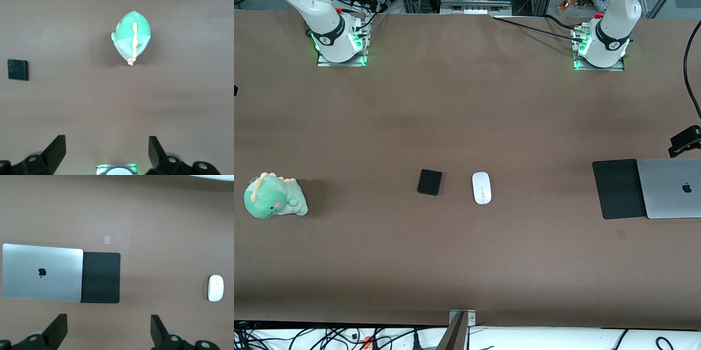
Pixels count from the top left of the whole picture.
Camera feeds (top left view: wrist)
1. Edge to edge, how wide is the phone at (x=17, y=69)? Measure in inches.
3.1 in
